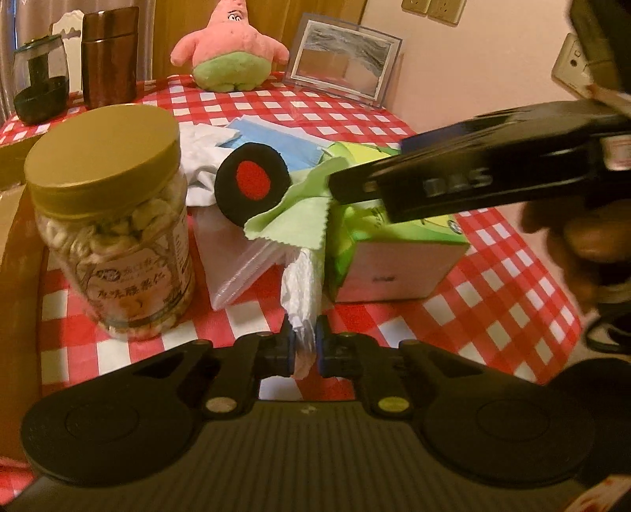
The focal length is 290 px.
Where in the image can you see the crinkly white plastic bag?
[301, 283]

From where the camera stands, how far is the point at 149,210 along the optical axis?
0.421 feet

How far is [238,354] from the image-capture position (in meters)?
0.085

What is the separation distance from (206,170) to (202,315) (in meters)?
0.130

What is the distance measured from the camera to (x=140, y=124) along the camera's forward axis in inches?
5.09

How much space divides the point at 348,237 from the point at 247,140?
20.0 centimetres

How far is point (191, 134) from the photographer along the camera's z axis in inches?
11.94

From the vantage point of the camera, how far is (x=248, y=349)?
0.089m

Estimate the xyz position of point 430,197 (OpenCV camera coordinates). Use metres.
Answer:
(0.046, -0.019, 0.101)

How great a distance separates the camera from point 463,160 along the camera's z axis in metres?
0.087

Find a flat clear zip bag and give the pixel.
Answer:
[237, 268]

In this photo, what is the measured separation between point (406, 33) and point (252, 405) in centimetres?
69.3

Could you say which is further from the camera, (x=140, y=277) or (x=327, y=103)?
(x=327, y=103)

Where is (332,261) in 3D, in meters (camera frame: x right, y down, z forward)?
(0.018, 0.009, 0.213)

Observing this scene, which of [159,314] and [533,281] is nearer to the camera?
[159,314]

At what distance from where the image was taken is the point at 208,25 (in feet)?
1.414

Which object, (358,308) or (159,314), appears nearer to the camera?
(159,314)

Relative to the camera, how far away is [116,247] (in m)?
0.121

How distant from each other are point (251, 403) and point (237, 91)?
566mm
